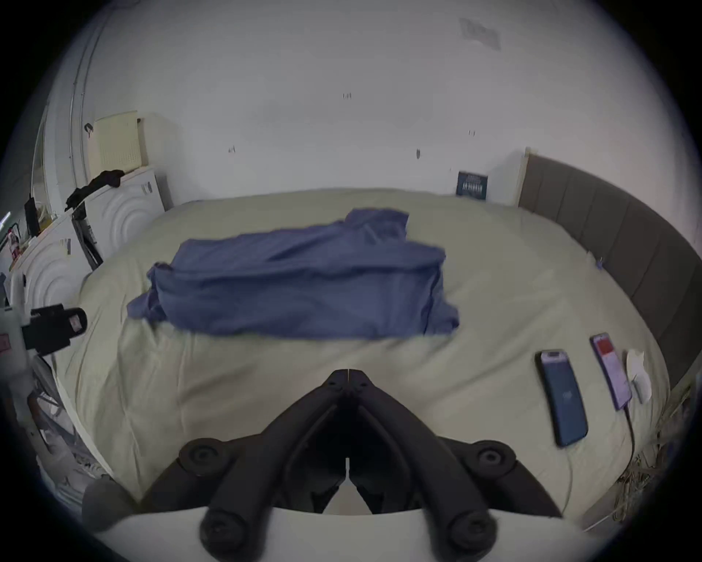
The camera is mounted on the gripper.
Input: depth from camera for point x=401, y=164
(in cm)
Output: 88.8 cm
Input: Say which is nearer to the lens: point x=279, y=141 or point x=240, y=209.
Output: point x=240, y=209
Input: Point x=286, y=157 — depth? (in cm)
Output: 90.1 cm
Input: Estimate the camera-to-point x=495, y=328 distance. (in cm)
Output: 25.7 cm
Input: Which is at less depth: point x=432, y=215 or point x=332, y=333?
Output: point x=332, y=333
